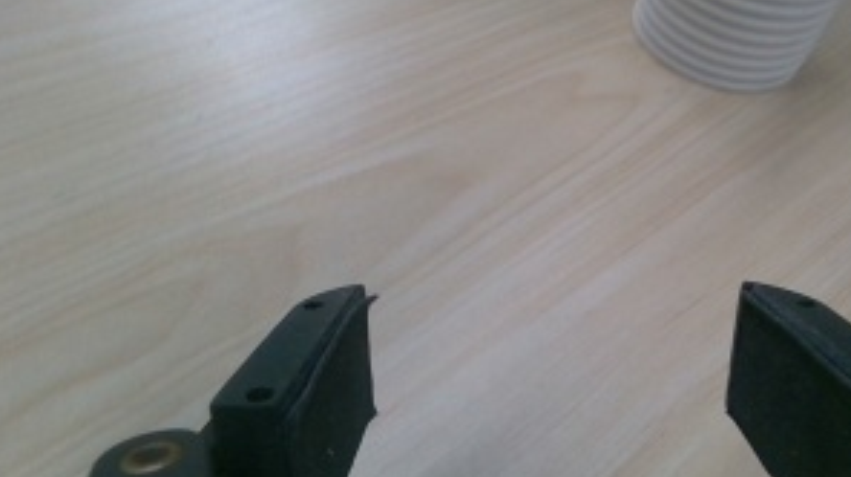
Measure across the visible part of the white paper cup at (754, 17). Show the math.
Real size ~ 7.0 cm
Endpoints: (636, 17), (829, 17)
Size in the image = 829 - 636 = 193 px
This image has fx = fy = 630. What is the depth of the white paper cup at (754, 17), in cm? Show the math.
Distance = focal length * real size / size in the image = 630 * 7.0 / 193 = 22.8 cm
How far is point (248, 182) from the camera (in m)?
0.19
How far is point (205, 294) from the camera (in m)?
0.17
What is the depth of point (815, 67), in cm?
26.0
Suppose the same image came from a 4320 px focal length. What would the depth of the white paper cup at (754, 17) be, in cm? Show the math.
Distance = focal length * real size / size in the image = 4320 * 7.0 / 193 = 156.7 cm
